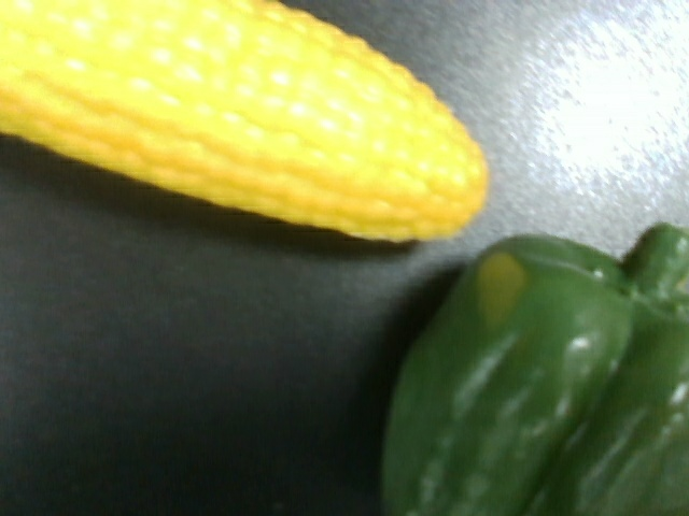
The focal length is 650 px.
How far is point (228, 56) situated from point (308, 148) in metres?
0.017

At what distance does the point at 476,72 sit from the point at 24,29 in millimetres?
75

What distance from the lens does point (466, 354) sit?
3.56 inches

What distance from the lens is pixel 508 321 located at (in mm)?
87

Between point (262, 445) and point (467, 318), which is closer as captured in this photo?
point (467, 318)

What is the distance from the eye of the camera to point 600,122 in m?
0.122

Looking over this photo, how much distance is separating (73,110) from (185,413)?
0.058 m

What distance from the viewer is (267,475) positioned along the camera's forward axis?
0.122 metres

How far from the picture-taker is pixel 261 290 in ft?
0.400

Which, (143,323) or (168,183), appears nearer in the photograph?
(168,183)

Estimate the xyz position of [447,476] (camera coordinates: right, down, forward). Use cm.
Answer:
(1.4, 3.0, 9.1)

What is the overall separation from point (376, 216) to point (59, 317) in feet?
0.209

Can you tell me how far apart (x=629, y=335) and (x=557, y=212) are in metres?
0.044

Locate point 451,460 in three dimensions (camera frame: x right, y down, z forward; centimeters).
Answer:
(1.4, 2.8, 9.0)

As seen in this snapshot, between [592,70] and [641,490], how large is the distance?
7.7cm

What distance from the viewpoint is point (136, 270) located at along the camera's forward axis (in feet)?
0.401

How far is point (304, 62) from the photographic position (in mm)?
96

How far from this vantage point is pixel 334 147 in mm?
96

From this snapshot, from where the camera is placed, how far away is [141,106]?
9.4cm

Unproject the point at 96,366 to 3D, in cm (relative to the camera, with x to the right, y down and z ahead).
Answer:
(-4.6, 2.0, 12.2)

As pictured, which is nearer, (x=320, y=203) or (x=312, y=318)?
(x=320, y=203)
